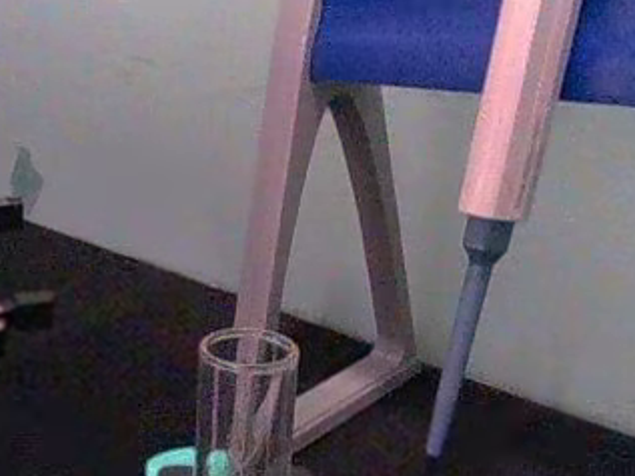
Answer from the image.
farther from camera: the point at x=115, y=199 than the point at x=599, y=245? yes
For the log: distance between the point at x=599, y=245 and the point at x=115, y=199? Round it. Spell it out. forty-four centimetres
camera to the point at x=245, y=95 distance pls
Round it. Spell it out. fifty-eight centimetres
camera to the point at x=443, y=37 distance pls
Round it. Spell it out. thirty-four centimetres
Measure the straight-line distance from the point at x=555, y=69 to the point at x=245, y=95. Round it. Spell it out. thirty-two centimetres
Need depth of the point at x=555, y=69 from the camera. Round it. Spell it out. twenty-nine centimetres
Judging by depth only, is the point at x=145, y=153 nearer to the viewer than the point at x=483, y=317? no
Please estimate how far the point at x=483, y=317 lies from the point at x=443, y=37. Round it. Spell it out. twenty-two centimetres
